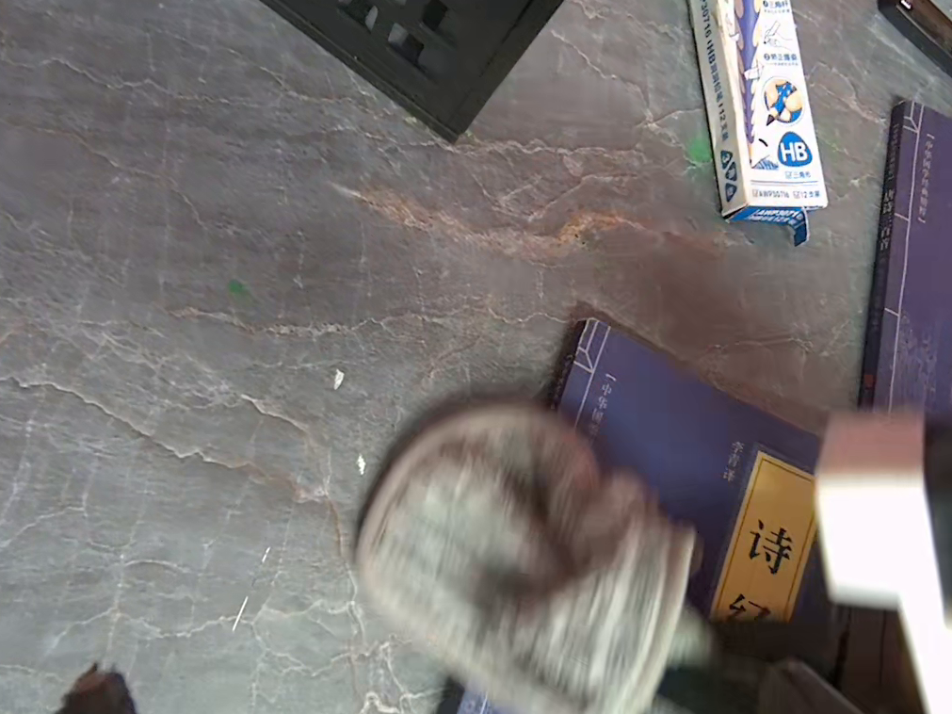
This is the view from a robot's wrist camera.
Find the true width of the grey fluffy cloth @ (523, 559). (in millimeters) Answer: roughly 100 mm
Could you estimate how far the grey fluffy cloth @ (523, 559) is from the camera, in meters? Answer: I'd say 0.199 m.
